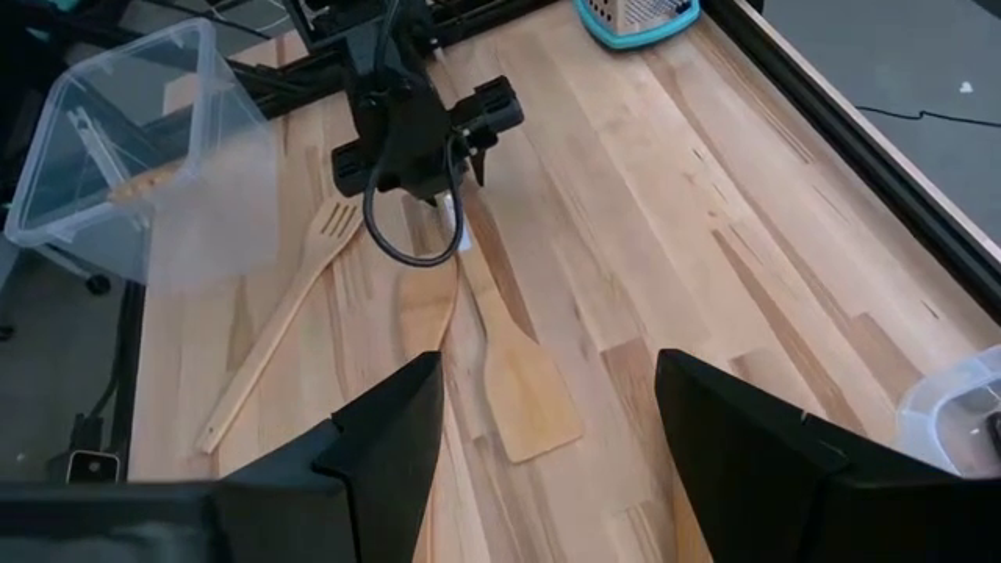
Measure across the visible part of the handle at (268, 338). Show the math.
True size ≈ 19.6 cm
Opposite edges: (202, 450), (310, 269)
Apparent size = √((310 − 202)² + (450 − 269)²) = 211 px
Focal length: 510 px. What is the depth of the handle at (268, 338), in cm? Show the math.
Distance from the camera = focal length × true size ÷ apparent size = 510 × 19.6 ÷ 211 = 47.4 cm
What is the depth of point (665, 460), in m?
0.37
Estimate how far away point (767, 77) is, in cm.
52.8
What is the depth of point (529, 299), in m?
0.47
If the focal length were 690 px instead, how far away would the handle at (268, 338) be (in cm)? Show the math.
Distance from the camera = focal length × true size ÷ apparent size = 690 × 19.6 ÷ 211 = 64.1 cm
